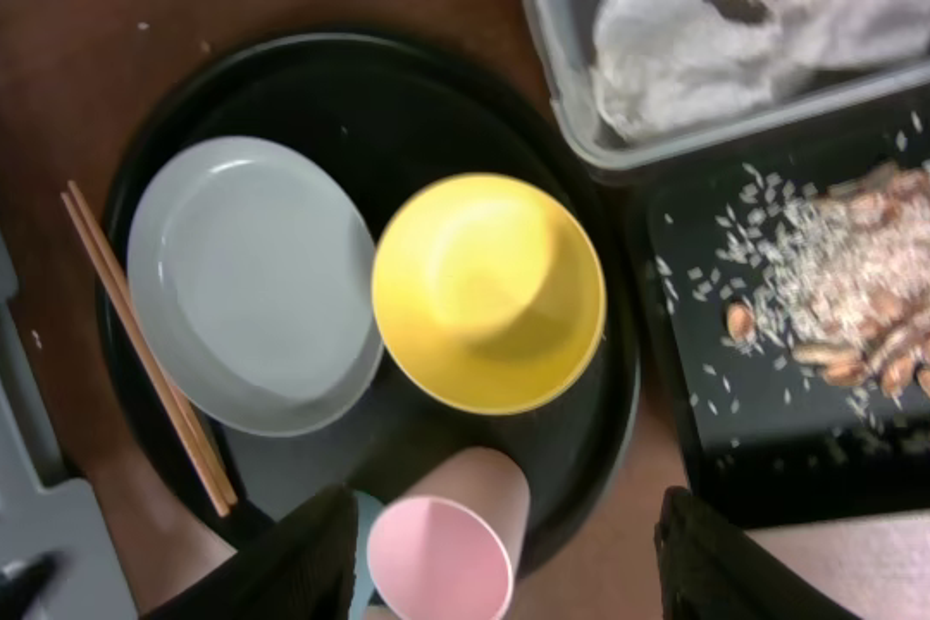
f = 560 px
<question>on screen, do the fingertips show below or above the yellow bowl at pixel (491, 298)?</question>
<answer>below</answer>
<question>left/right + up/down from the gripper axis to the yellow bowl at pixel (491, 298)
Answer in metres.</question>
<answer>left by 0.008 metres, down by 0.058 metres</answer>
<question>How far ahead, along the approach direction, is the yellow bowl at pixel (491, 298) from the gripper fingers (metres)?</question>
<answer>0.224 metres</answer>
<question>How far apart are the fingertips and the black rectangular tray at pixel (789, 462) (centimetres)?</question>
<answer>26.6 centimetres</answer>
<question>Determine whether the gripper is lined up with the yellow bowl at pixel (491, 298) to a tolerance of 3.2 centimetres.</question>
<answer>nope</answer>
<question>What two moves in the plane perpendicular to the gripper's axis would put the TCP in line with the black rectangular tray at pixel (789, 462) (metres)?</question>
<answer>right by 0.155 metres, down by 0.131 metres</answer>
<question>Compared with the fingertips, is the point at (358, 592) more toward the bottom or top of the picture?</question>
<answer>bottom</answer>
